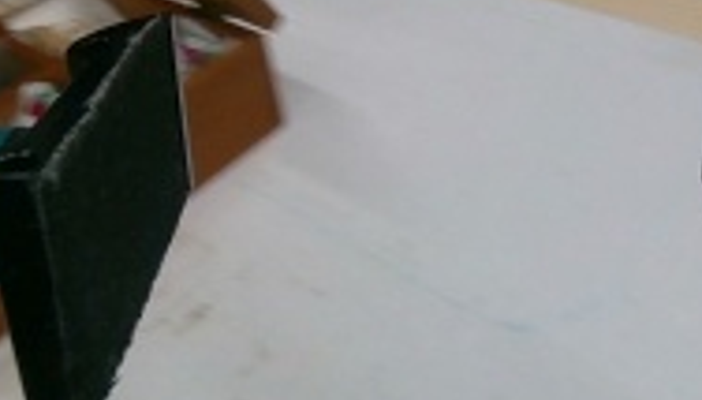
**How much distance separates the camera from pixel (636, 304)?**
28.5 centimetres

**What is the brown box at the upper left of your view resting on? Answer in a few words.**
The white surface

**how far apart the box @ (233, 91) and pixel (517, 398)**
17.6 centimetres

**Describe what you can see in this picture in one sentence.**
A blurry view of a mostly bare, slightly smudged white surface, with a dark, worn-edged object at the left and a brown box holding some items behind it.

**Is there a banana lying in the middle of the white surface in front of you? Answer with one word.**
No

